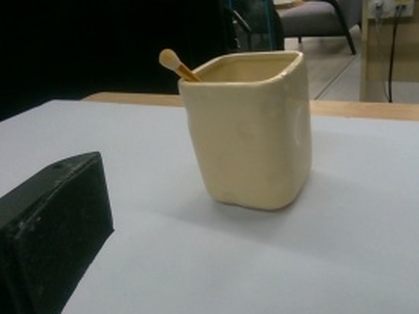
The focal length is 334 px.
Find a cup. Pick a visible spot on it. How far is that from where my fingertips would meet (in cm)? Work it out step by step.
Where the fingertips would meet: pixel (276, 190), depth ≈ 11.2 cm
Cup: pixel (250, 129), depth ≈ 23.4 cm
Ahead = object depth − fingertip depth = 23.4 − 11.2 = 12.2 cm
Right of the fingertips ≈ -0.9 cm
Down from the fingertips ≈ -3.6 cm
Straight-line distance = √(ahead² + right² + down²) = √(12.2² + (-0.9)² + (-3.6)²) = 12.8 cm
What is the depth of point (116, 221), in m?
0.29
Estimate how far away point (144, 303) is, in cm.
21.3
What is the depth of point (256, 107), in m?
0.22
